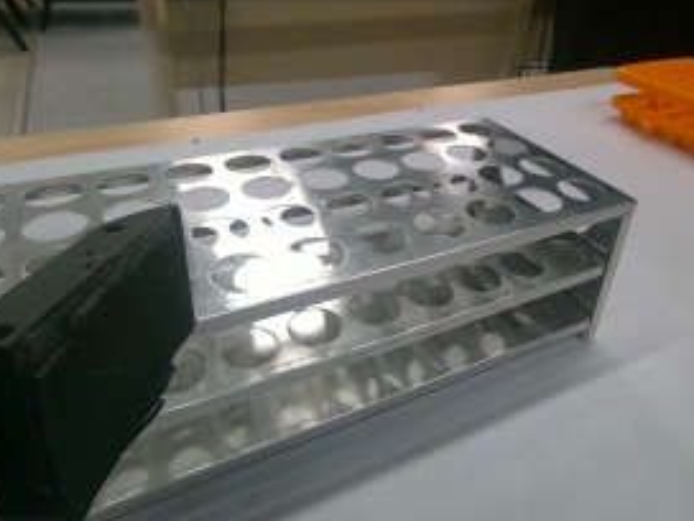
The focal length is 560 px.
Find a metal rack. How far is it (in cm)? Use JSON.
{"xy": [401, 251], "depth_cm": 18.1}
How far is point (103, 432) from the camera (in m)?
0.066
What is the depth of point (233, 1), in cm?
148.4
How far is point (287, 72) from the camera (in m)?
1.653
